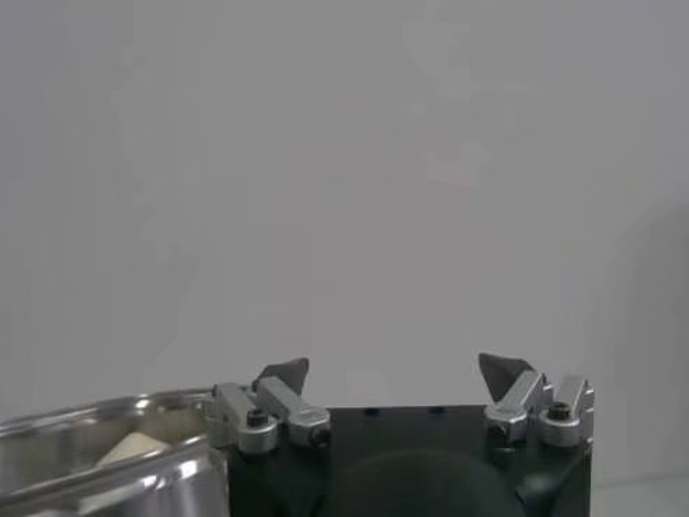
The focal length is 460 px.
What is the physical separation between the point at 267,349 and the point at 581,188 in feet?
1.451

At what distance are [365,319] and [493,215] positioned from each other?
0.681 feet

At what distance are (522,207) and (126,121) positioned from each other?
51.0cm

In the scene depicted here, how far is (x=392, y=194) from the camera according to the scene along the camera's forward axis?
1.939 ft

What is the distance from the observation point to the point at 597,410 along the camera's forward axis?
54.0 cm

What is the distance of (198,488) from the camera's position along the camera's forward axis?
0.232m

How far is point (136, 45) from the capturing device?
61.4 centimetres

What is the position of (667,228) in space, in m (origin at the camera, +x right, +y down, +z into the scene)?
(0.411, -0.039, 0.553)

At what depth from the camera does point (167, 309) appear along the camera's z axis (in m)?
0.580

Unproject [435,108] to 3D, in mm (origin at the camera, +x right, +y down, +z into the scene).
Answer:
(118, -192, 589)

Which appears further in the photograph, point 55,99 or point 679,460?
point 55,99

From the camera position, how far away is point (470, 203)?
1.890 ft

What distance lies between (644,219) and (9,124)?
0.811 m

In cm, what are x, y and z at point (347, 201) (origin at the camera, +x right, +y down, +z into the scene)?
(0.5, -7.2, 59.2)

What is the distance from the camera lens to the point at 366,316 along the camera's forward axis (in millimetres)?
579

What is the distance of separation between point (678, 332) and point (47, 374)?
2.548 ft

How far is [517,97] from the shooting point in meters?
0.581

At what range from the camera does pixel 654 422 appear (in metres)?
0.533

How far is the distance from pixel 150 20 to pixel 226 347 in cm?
42.7

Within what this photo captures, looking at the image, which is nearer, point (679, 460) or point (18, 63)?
point (679, 460)
